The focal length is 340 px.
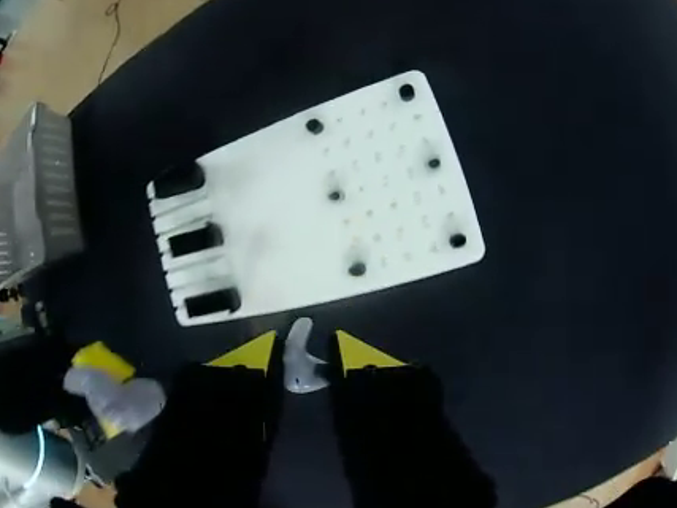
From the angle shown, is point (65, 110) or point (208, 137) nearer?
point (208, 137)

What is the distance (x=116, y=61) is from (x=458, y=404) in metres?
1.983

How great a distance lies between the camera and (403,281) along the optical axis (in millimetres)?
259

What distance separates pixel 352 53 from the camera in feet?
0.822

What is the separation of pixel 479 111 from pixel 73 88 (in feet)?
7.398

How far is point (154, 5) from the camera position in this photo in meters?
1.176

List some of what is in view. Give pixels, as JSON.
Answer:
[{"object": "pale earbud", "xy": [295, 359]}]

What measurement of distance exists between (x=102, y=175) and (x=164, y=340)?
225mm

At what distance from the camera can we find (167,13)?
3.803 ft

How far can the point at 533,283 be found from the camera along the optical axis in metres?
0.237

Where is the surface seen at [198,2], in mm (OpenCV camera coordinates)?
(-628, -1129, 1107)

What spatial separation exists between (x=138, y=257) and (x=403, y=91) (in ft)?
1.070

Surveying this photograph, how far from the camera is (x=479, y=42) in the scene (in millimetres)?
221

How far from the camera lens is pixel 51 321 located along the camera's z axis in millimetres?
192

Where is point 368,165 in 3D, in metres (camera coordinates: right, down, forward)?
(0.024, -0.068, 0.255)

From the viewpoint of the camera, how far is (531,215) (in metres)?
0.231

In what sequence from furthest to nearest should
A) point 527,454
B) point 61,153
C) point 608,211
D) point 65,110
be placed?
point 65,110, point 61,153, point 527,454, point 608,211

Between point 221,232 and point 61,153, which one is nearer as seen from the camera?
point 221,232
